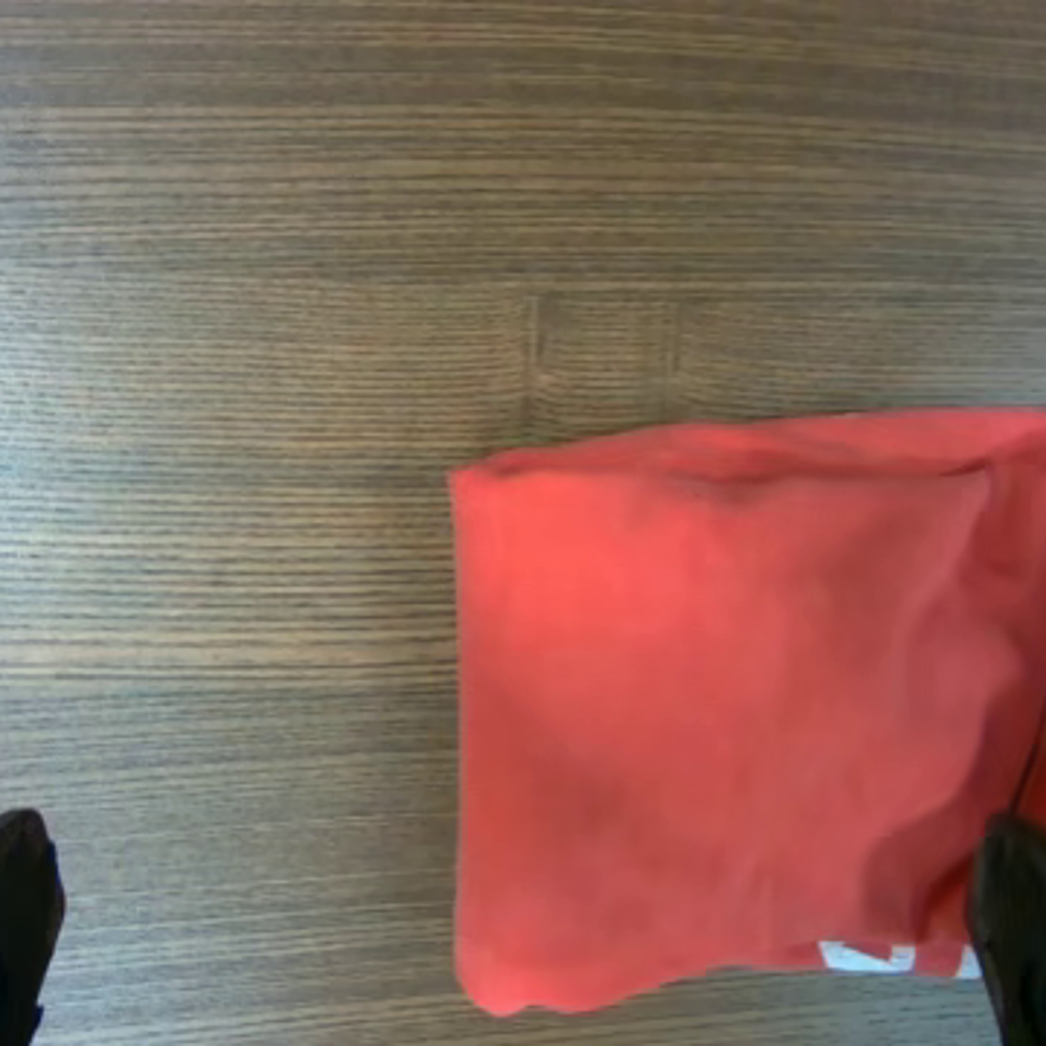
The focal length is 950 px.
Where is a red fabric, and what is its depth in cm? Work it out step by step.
Position in the image: (826, 614)
Edges: (950, 409), (955, 970)
Apparent size = √((955 - 950)² + (970 - 409)²) = 561 px
True size ≈ 15.5 cm
Distance = focal length × true size / apparent size = 950 × 15.5 / 561 = 26.2 cm
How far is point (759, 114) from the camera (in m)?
0.245
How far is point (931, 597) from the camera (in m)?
0.245
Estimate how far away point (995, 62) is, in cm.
25.3
